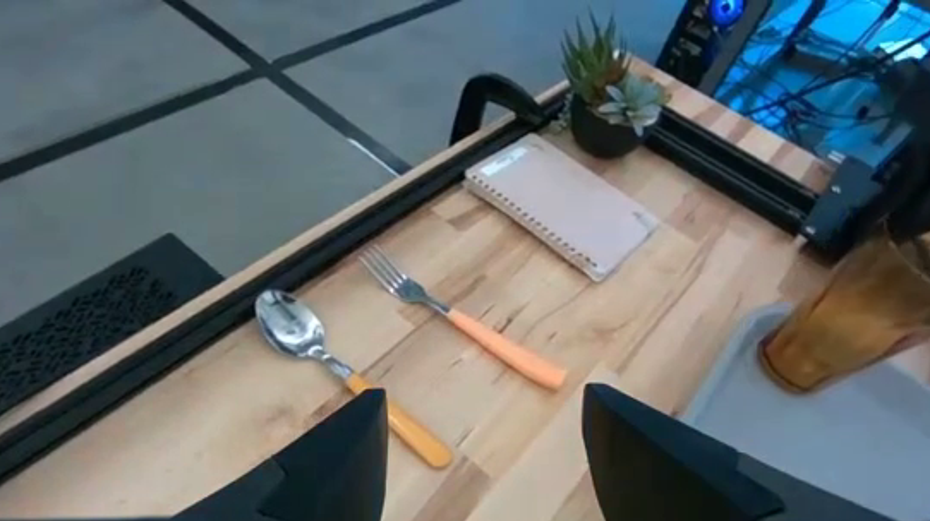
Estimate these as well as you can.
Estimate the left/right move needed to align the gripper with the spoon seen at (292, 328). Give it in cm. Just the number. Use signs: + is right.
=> -12.2
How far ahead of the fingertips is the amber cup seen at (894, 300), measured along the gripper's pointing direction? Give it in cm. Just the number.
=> 27.2
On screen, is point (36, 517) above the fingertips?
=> No
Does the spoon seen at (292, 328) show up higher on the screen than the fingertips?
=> Yes
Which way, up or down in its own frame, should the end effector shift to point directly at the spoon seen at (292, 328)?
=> down
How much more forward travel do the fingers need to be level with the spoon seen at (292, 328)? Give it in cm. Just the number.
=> 31.0
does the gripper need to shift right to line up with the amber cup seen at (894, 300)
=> Yes
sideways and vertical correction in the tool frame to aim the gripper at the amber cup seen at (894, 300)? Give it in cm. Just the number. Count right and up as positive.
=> (31.4, -6.7)
